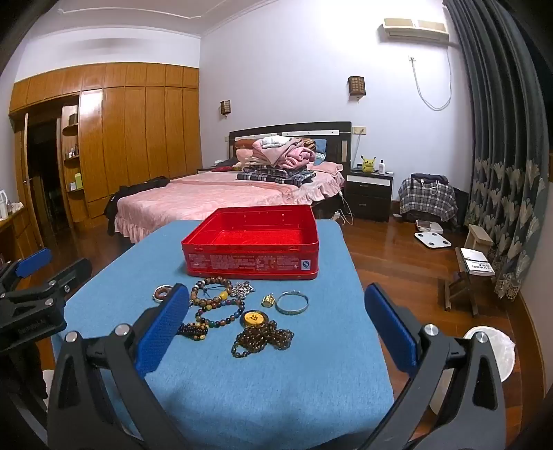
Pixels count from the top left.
Question: What distance separates the blue cloth at 241,387 from the camera? Measure in m.
Answer: 0.2

Question: Which object lies further away from the lens, the empty red tin at 252,262 or the point at 353,130?
Answer: point at 353,130

Question: Need depth of the point at 380,89 from the camera. Measure in m.
Answer: 1.8

